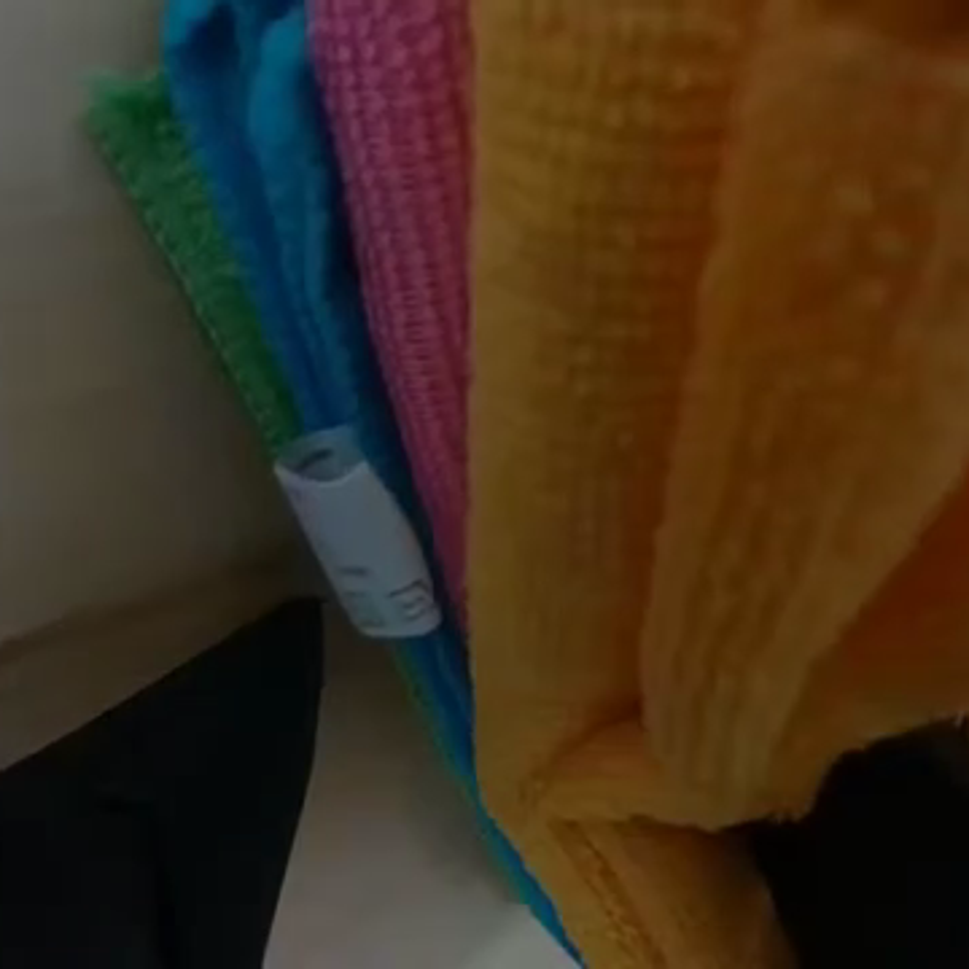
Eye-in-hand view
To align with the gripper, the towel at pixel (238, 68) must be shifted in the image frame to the right.
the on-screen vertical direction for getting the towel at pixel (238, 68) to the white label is down
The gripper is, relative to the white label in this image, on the right.
